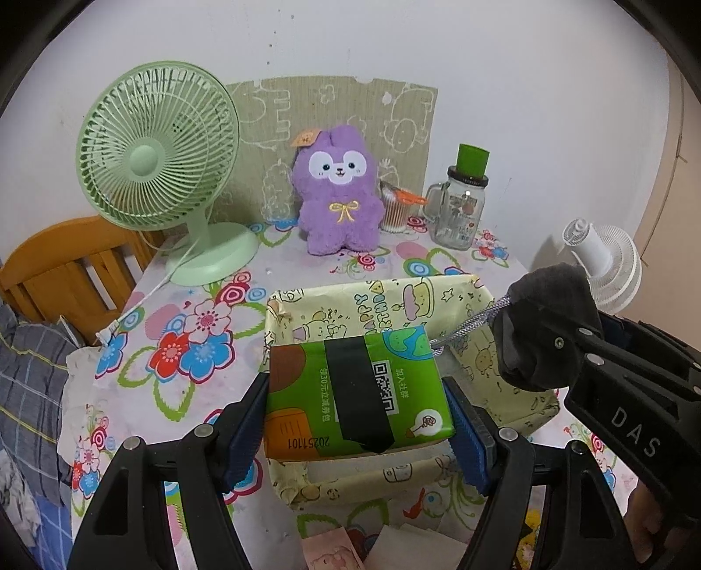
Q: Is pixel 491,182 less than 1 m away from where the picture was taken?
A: Yes
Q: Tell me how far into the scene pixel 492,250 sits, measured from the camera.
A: 0.473 m
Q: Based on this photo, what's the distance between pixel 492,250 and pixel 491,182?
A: 0.183 m
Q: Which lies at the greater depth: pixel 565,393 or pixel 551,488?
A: Pixel 565,393
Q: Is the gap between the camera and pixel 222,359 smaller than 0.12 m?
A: No
